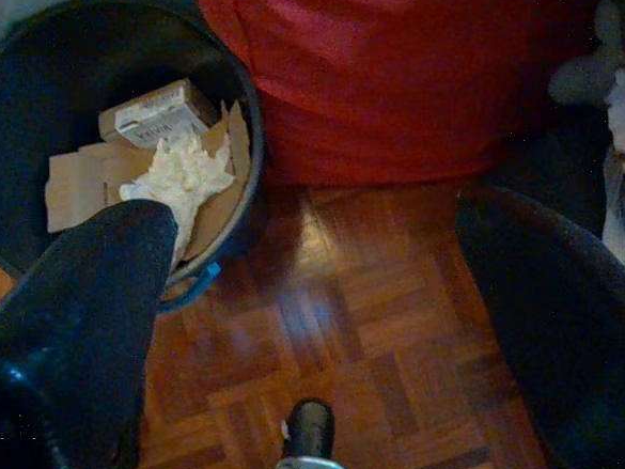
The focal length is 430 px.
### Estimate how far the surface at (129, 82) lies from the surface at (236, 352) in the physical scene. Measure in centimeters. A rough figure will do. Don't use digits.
forty centimetres

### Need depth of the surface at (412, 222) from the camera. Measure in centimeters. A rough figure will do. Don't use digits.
sixty-four centimetres

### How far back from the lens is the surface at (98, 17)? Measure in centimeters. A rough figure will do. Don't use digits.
forty-three centimetres

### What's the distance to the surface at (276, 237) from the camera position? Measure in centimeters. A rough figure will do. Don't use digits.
sixty-six centimetres

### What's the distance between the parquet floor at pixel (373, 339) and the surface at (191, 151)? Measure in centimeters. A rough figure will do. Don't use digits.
thirty-six centimetres

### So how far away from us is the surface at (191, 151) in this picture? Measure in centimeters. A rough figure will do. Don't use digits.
fifty-three centimetres

